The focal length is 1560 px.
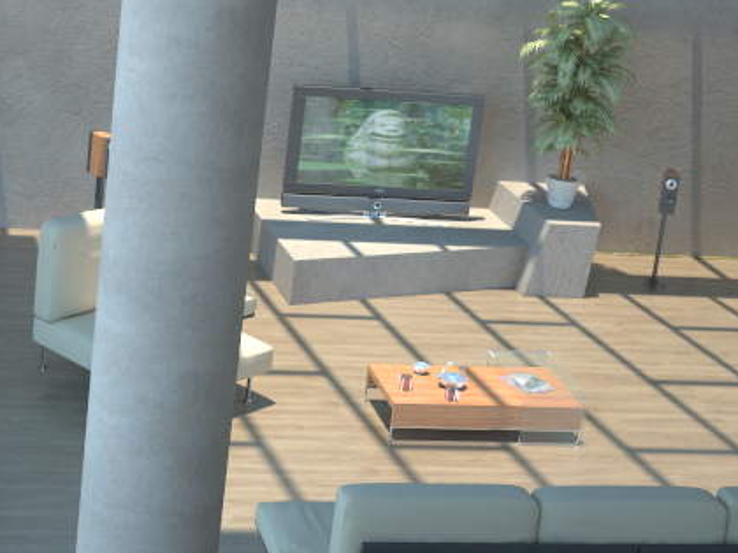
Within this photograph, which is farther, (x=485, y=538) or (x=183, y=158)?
(x=485, y=538)

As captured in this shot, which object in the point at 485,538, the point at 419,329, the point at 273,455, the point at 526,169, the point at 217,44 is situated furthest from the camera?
the point at 526,169

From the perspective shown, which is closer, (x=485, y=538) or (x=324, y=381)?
(x=485, y=538)

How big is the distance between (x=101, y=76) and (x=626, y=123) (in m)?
4.50

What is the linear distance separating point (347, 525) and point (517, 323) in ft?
17.3

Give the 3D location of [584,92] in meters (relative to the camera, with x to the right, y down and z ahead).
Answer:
(1.69, -1.46, 12.39)

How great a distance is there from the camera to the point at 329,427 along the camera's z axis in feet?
31.3

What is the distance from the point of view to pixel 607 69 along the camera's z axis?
1237 centimetres

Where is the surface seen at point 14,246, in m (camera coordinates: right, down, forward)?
(-2.75, -0.22, 11.96)

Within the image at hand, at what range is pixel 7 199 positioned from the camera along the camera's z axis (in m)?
12.3

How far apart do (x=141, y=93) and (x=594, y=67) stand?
357 inches

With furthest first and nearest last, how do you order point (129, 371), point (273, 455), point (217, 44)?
point (273, 455), point (129, 371), point (217, 44)

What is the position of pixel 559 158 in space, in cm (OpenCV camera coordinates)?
(161, -101, 1341)

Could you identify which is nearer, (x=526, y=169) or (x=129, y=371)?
(x=129, y=371)

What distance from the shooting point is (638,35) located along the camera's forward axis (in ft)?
40.5

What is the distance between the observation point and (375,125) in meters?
12.4

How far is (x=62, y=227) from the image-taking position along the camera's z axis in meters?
9.34

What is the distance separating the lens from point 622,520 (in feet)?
22.9

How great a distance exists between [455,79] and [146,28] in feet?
30.9

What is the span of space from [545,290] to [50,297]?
14.7ft

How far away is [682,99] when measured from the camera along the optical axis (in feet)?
44.3

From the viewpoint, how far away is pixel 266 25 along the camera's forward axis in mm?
3716

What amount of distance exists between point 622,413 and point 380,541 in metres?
4.01
